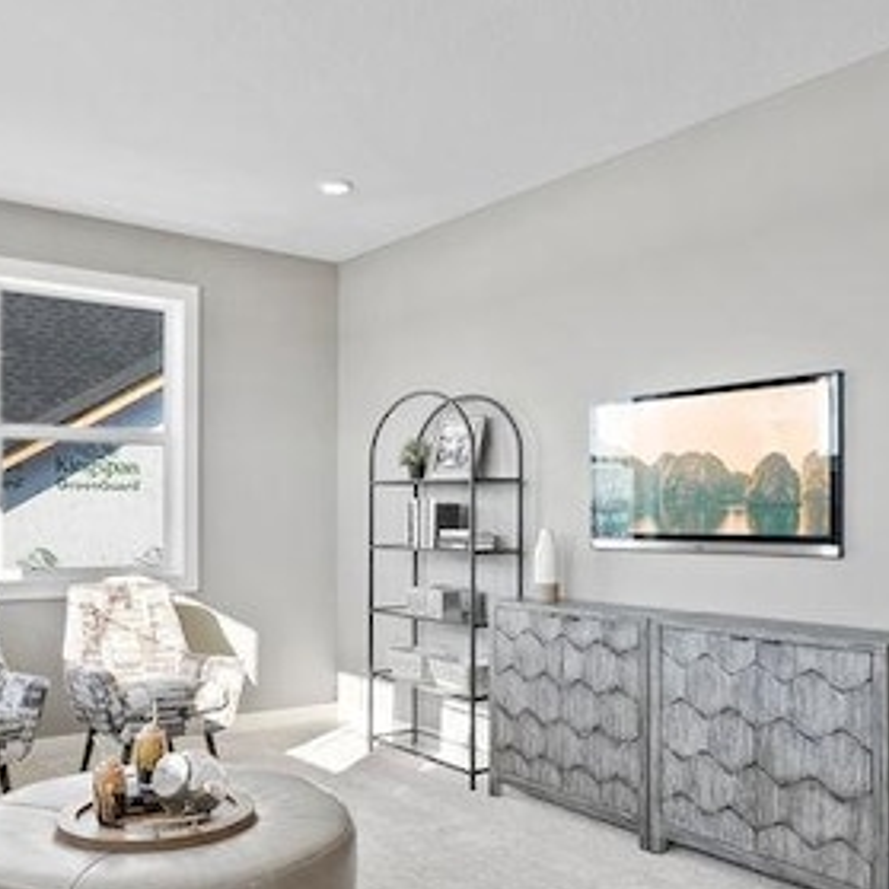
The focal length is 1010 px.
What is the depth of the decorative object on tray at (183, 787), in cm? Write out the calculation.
Edges: (147, 788), (227, 788)
Actual span ≈ 21.3 cm
Apparent span = 227 - 147 = 80 px
Depth = focal length * actual span / apparent span = 1010 * 21.3 / 80 = 268.9 cm
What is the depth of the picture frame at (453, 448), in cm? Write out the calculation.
Edges: (456, 407), (456, 479)
Actual span ≈ 36.4 cm
Apparent span = 479 - 407 = 72 px
Depth = focal length * actual span / apparent span = 1010 * 36.4 / 72 = 510.6 cm
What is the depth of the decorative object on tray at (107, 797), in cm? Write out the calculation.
Edges: (109, 759), (109, 827)
Actual span ≈ 17.7 cm
Apparent span = 827 - 759 = 68 px
Depth = focal length * actual span / apparent span = 1010 * 17.7 / 68 = 262.9 cm
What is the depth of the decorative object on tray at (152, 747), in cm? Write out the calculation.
Edges: (164, 727), (134, 773)
Actual span ≈ 14.9 cm
Apparent span = sqrt((164 - 134)^2 + (773 - 727)^2) = 55 px
Depth = focal length * actual span / apparent span = 1010 * 14.9 / 55 = 273.6 cm
